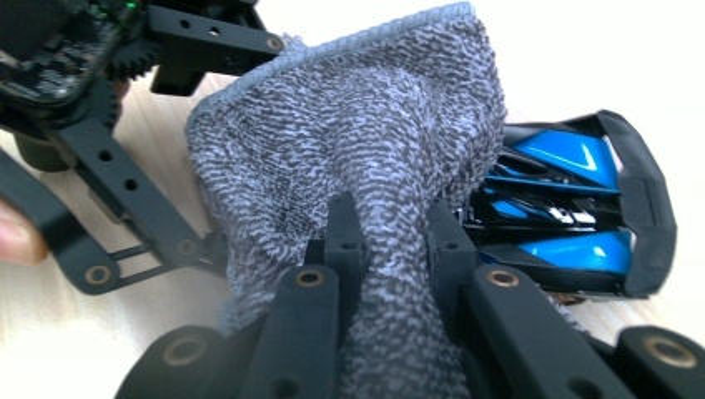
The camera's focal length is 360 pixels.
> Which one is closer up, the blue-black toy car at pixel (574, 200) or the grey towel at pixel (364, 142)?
grey towel
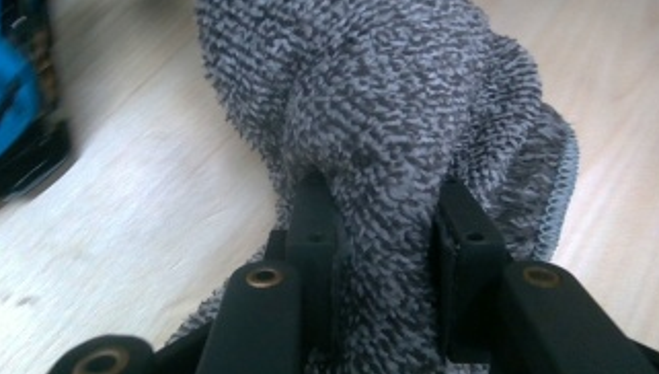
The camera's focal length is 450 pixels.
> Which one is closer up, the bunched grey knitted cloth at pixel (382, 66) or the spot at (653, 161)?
bunched grey knitted cloth at pixel (382, 66)
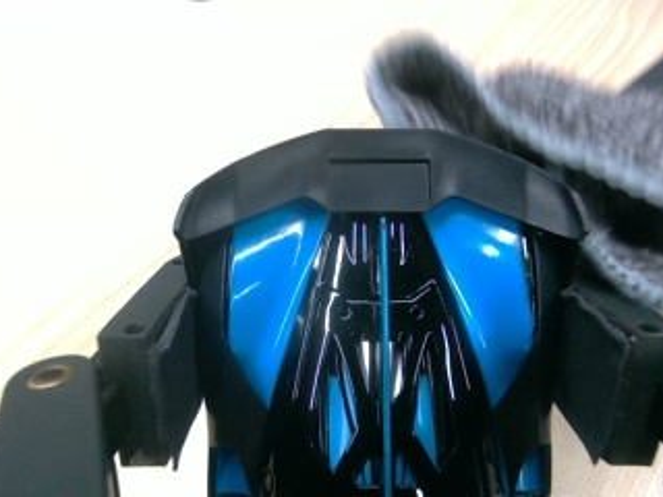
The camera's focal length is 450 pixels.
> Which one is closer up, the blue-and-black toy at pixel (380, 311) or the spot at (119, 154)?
blue-and-black toy at pixel (380, 311)
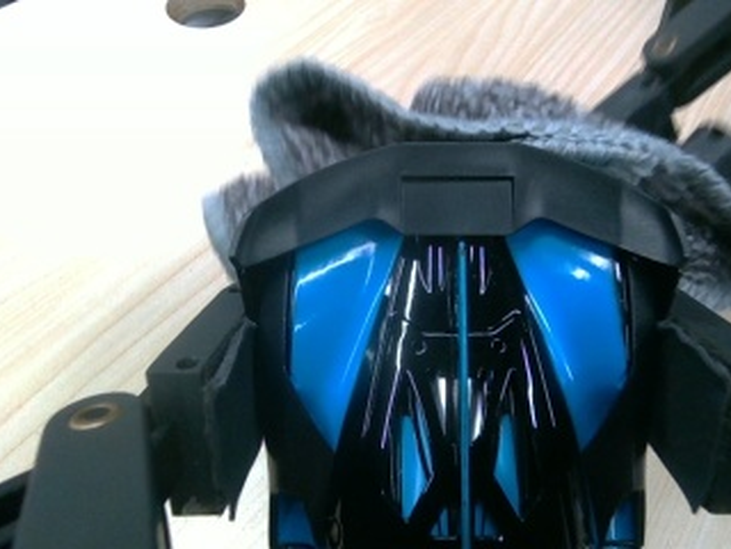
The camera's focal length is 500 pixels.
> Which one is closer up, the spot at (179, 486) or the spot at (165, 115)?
spot at (179, 486)
